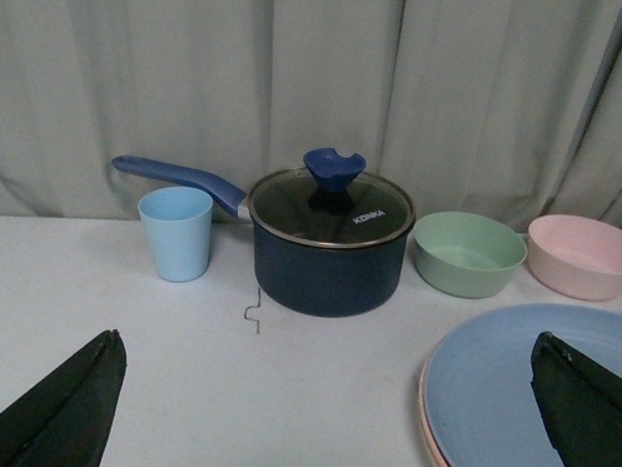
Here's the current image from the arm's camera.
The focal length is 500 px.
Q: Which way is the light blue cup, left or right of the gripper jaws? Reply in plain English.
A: Pretty sure it's left.
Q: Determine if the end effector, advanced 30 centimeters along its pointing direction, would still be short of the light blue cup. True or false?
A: true
